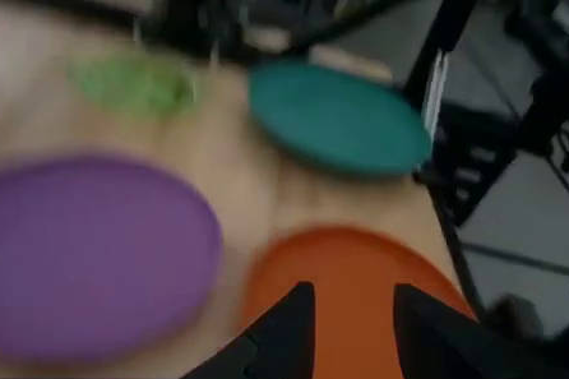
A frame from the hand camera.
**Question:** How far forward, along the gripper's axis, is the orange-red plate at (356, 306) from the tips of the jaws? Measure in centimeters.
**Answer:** about 21.4 cm

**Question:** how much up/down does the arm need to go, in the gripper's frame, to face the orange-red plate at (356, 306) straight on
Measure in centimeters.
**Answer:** down by 12.3 cm

